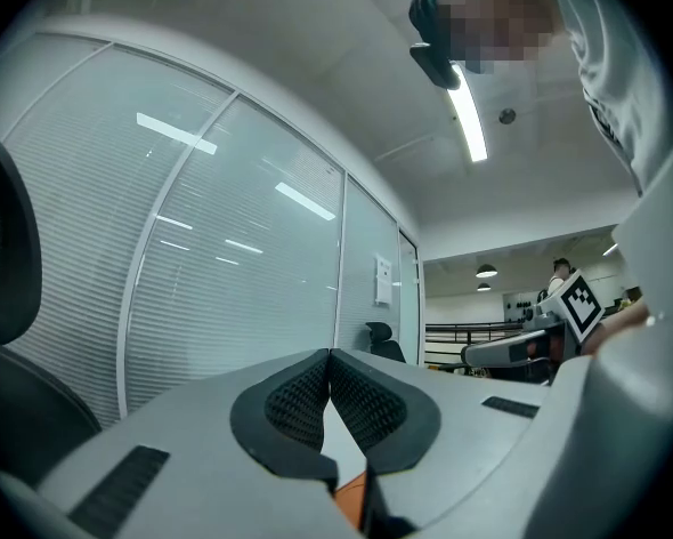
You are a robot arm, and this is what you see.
I'm checking: point (272, 218) further than 7 feet from the camera? (Y/N)
N
I'm checking: point (408, 121) further than 5 feet from the camera? (Y/N)
Y
I'm checking: point (447, 211) further than 5.3 feet from the camera? (Y/N)
Y
I'm checking: point (199, 295) further than 1 foot from the camera? (Y/N)
Y
